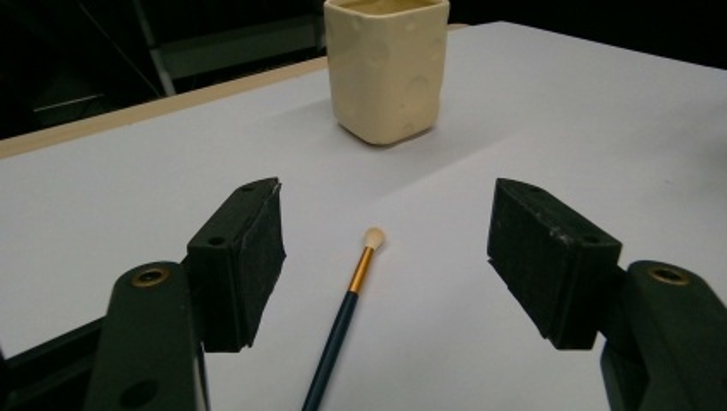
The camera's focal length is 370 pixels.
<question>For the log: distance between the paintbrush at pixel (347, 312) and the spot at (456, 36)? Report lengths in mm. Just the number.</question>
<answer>521</answer>
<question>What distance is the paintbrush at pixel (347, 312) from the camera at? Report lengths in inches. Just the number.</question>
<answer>7.8</answer>
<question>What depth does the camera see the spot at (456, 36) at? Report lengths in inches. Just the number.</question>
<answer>22.8</answer>
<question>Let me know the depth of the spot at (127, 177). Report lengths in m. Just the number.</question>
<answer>0.314</answer>
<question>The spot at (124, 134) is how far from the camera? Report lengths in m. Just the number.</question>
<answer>0.375</answer>
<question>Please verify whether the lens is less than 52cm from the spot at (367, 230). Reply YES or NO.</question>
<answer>YES.</answer>
